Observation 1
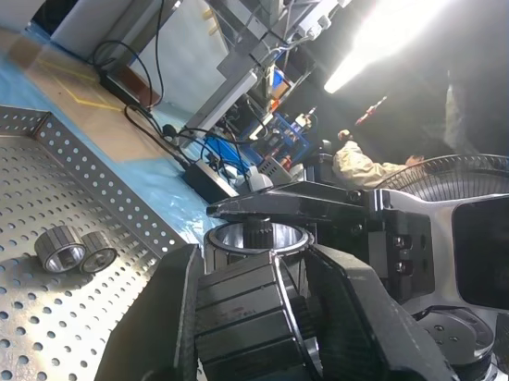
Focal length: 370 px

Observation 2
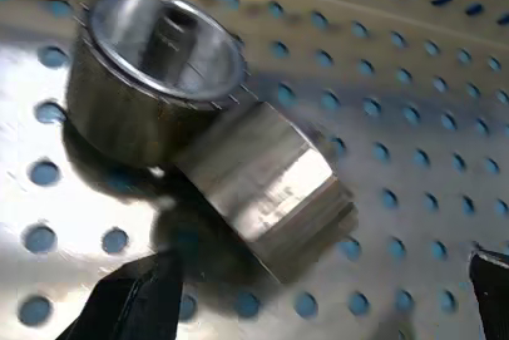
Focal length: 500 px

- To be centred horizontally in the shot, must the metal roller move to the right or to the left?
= right
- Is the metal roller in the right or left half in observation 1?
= left
